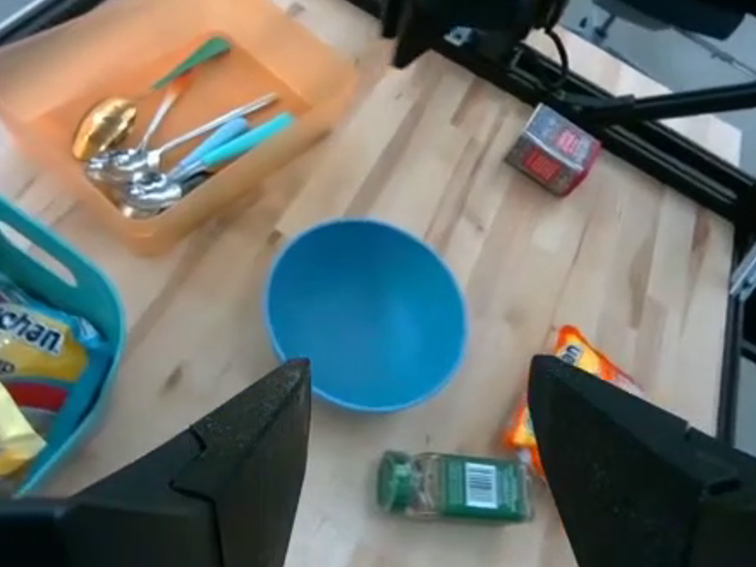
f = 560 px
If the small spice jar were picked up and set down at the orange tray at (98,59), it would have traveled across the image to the left.
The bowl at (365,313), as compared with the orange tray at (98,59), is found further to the right in the image.
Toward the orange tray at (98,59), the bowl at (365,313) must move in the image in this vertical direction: up.
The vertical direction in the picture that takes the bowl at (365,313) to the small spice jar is down.
